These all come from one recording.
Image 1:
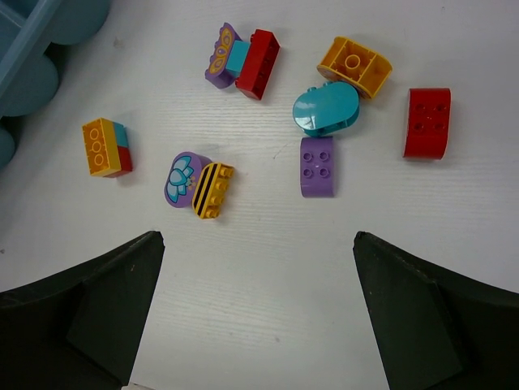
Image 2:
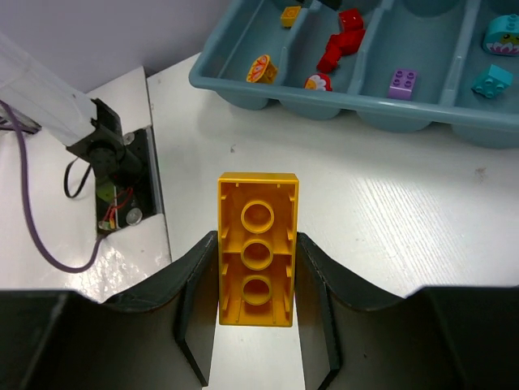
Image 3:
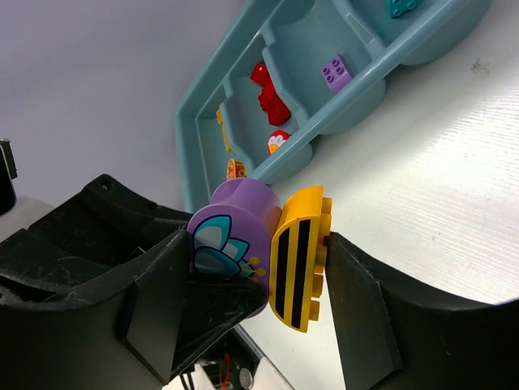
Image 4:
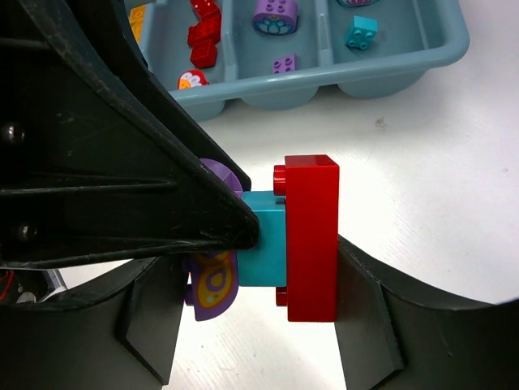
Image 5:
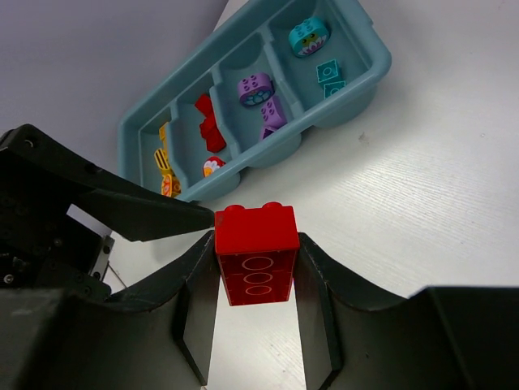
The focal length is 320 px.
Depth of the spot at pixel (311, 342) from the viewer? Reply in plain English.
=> From where the picture was taken, the spot at pixel (311, 342) is about 95 millimeters away.
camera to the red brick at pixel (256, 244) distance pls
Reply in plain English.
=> The picture puts the red brick at pixel (256, 244) at a depth of 120 millimeters.
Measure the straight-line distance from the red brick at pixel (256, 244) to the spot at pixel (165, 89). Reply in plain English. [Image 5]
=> Measured point to point, the red brick at pixel (256, 244) and the spot at pixel (165, 89) are 607 millimeters apart.
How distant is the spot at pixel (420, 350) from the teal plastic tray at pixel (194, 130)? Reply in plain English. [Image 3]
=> Between the teal plastic tray at pixel (194, 130) and the spot at pixel (420, 350), the distance is 630 millimeters.
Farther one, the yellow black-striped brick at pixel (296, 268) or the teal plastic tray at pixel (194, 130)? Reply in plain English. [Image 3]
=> Of the yellow black-striped brick at pixel (296, 268) and the teal plastic tray at pixel (194, 130), the more remote from the camera is the teal plastic tray.
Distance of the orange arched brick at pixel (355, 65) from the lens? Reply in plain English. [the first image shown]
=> The orange arched brick at pixel (355, 65) sits 296 millimeters from the camera.
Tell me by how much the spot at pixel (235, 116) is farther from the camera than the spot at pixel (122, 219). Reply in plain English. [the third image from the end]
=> The spot at pixel (235, 116) is farther from the camera than the spot at pixel (122, 219) by 341 millimeters.
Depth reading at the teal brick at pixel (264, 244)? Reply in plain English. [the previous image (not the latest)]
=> The teal brick at pixel (264, 244) is at a depth of 122 millimeters.
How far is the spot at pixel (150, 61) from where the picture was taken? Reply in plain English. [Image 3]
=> The picture puts the spot at pixel (150, 61) at a depth of 617 millimeters.
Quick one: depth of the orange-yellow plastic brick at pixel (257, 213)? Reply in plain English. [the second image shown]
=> The depth at the orange-yellow plastic brick at pixel (257, 213) is 131 millimeters.
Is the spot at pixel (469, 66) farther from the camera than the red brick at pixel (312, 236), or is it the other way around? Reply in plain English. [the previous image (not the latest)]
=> When the spot at pixel (469, 66) and the red brick at pixel (312, 236) are compared by camera distance, the farther is the spot at pixel (469, 66).
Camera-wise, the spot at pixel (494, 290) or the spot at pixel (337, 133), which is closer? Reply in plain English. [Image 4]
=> Out of the spot at pixel (494, 290) and the spot at pixel (337, 133), closest to the camera is the spot at pixel (494, 290).
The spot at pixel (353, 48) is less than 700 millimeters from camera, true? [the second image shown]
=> yep
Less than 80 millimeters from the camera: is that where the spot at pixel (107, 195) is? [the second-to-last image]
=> nope
